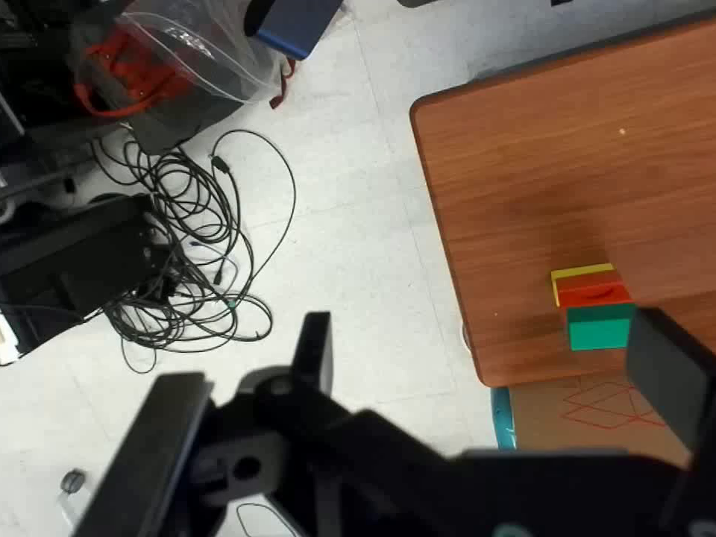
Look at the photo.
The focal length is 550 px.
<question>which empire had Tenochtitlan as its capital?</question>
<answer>Tenochtitlan was the capital of the Aztec Empire.</answer>
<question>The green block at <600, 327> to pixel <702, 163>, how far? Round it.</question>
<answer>roughly 0.2 metres</answer>
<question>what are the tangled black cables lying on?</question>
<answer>the light-colored floor</answer>
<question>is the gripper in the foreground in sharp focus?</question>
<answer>No, the dark gripper parts close to the camera look blurry.</answer>
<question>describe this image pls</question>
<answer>A wrist-camera view looking down at a wood-grain tabletop with a few colored blocks on it, next to a pale floor with tangled cables and a bag, with dark gripper parts in the foreground.</answer>
